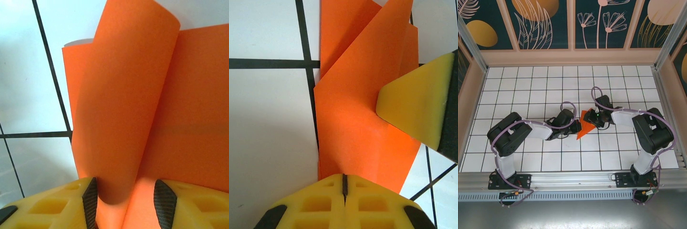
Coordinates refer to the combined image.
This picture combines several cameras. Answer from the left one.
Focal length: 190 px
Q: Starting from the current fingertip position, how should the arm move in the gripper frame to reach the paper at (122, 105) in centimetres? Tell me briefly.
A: Travel 0 centimetres left, 4 centimetres up and 0 centimetres back.
